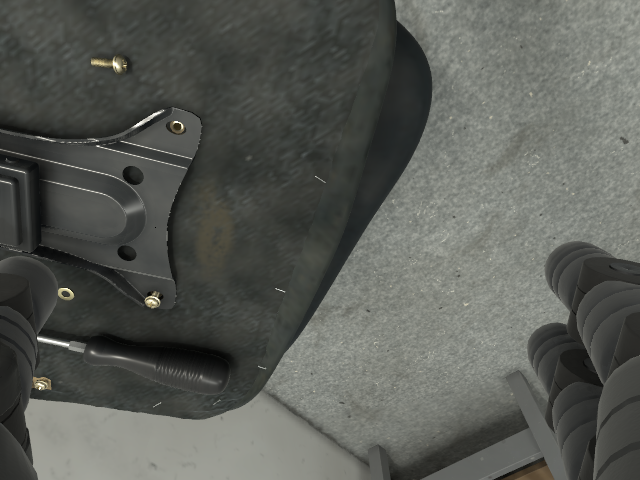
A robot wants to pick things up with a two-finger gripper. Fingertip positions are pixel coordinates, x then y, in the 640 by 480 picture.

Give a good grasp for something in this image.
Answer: [[101, 35], [133, 85]]

